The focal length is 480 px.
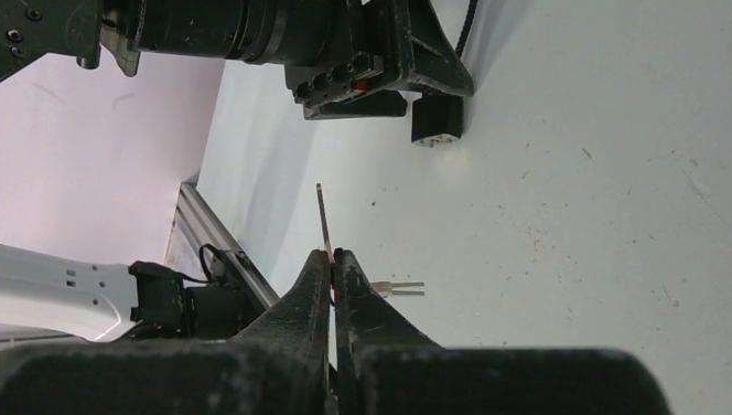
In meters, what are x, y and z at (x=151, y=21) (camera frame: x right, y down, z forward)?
(-0.095, -0.083, 0.203)

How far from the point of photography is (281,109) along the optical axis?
528 millimetres

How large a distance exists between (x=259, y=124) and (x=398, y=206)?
27.2 centimetres

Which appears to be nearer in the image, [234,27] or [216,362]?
[216,362]

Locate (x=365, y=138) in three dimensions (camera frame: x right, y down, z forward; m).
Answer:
(-0.001, -0.059, 0.408)

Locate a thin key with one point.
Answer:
(323,219)

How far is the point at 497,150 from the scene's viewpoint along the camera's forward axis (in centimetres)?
30.3

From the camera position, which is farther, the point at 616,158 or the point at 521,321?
the point at 521,321

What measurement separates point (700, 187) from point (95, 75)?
700 millimetres

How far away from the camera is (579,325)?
0.255 meters

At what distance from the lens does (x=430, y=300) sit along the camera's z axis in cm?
33.7

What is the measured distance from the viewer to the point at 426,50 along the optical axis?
0.281m

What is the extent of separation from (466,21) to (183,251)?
1.902 feet

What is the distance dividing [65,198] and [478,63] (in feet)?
2.115

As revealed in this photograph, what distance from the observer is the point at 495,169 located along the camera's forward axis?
303 mm

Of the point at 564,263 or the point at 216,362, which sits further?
the point at 564,263

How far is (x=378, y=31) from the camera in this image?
0.846 ft

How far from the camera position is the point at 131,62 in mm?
227
